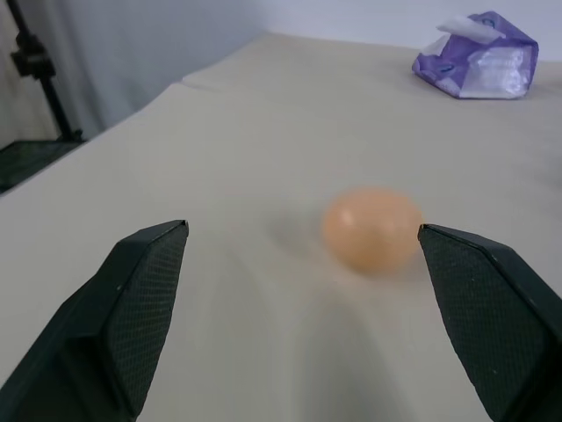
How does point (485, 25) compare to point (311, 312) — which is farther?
point (485, 25)

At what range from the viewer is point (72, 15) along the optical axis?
86.8cm

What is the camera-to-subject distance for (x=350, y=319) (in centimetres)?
14.2

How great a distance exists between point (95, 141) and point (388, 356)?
0.797 feet

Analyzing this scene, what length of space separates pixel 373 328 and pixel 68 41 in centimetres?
110.1

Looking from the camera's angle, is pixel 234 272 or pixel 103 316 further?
pixel 234 272

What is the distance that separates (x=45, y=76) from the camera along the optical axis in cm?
80.6

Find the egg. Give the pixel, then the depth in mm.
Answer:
(372, 229), 160 mm

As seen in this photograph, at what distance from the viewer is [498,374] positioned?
0.222 ft

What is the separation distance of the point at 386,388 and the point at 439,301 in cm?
4.4

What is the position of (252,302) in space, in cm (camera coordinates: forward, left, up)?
(14.5, 1.2, -3.8)

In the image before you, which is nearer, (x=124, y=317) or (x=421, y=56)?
(x=124, y=317)

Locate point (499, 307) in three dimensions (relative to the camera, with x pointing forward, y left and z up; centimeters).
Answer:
(6.8, -4.3, -1.9)

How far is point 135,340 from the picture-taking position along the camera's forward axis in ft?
0.218

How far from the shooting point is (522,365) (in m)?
0.062

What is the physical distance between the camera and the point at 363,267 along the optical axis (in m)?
0.168

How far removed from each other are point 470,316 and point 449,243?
1.9cm

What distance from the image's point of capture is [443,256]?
89 millimetres
